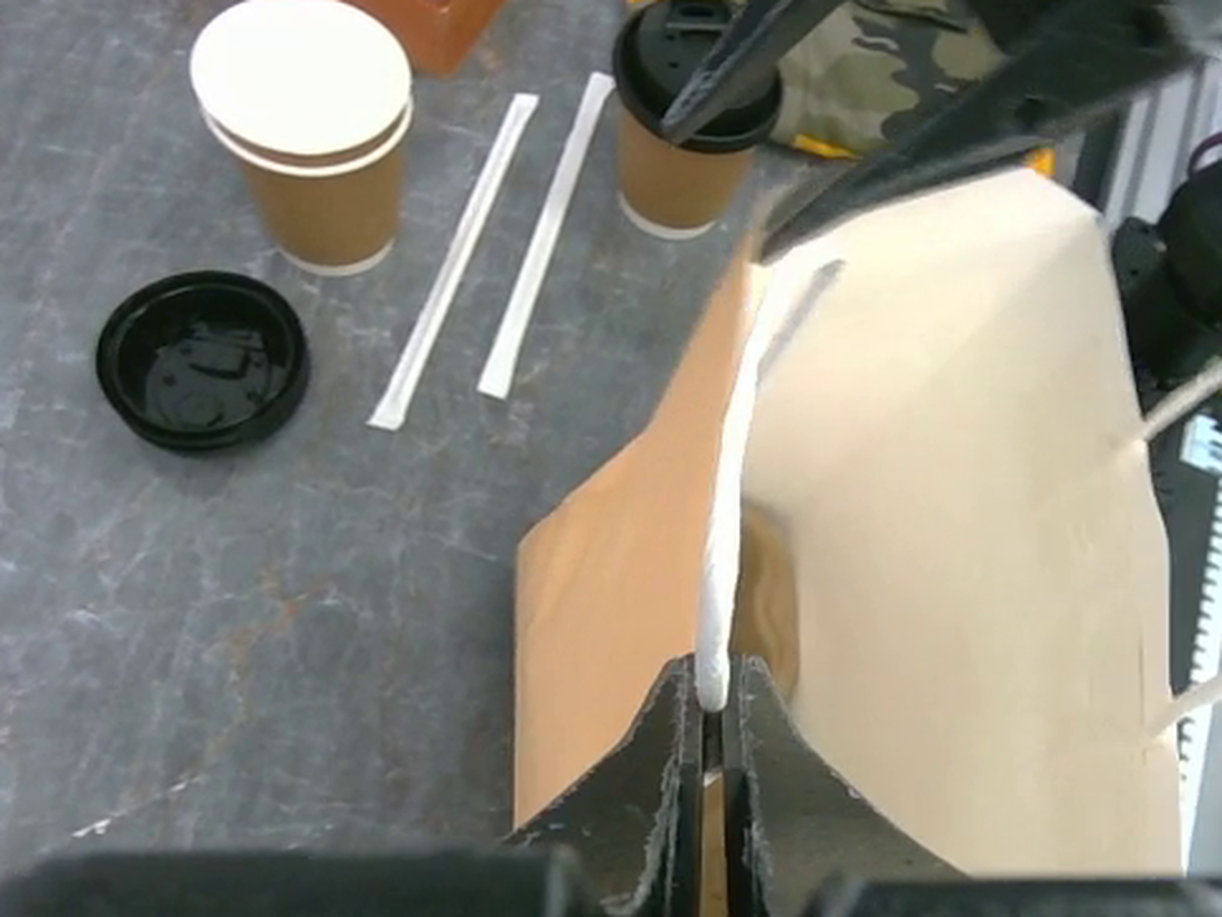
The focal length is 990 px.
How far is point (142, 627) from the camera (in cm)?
42.7
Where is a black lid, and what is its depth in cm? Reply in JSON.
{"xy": [203, 352], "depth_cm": 46.4}
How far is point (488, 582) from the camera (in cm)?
47.1
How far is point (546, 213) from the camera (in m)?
0.558
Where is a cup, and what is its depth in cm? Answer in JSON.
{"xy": [299, 79], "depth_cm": 42.5}
